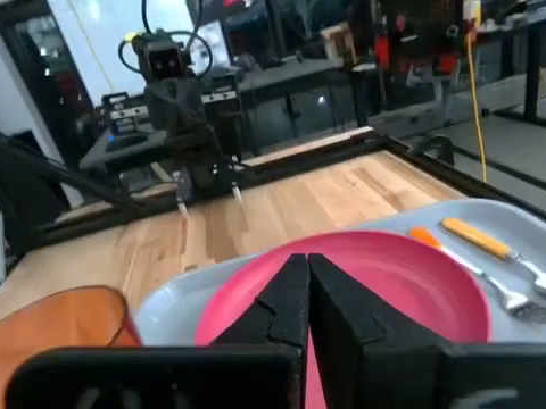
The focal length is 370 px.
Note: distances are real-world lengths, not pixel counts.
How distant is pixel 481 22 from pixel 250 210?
2496mm

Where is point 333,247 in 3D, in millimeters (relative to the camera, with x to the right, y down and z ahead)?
(72, 51, 437)

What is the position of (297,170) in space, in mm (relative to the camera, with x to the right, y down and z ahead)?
(48, -66, 729)

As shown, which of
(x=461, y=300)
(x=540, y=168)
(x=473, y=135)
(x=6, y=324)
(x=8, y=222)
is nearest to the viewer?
(x=6, y=324)

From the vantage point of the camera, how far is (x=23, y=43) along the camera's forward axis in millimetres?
2911

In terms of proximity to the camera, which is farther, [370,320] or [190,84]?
[190,84]

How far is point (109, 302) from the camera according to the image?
0.659 ft

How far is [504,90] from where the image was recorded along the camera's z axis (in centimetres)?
337.4

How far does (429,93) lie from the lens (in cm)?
351.3

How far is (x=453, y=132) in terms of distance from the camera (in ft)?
9.84

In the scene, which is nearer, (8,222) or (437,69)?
(8,222)

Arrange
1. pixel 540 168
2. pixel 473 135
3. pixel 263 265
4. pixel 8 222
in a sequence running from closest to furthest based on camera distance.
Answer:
pixel 263 265 → pixel 8 222 → pixel 540 168 → pixel 473 135

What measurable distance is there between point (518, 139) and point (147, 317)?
9.563ft

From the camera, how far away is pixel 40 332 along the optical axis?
0.20m

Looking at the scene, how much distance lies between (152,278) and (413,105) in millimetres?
3605

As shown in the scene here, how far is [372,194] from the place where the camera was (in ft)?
1.89

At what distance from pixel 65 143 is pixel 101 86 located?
0.76 m

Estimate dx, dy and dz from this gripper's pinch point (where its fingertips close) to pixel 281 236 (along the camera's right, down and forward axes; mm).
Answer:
(1, 28, 418)

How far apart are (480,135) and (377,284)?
2.81 m

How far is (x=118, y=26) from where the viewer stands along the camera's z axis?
8.678ft

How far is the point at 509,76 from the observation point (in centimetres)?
348.4

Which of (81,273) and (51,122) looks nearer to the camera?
(81,273)

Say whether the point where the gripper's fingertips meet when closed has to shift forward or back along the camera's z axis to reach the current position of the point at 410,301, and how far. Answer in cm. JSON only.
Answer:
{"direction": "forward", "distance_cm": 24.0}

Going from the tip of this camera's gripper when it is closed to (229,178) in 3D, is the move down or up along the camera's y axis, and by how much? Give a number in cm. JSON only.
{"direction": "up", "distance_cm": 6.8}

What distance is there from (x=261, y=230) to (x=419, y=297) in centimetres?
27.1

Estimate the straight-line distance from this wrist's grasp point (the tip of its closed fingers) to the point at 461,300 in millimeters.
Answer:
259

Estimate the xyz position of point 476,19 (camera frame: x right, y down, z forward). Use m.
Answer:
(1.233, -1.123, 2.216)
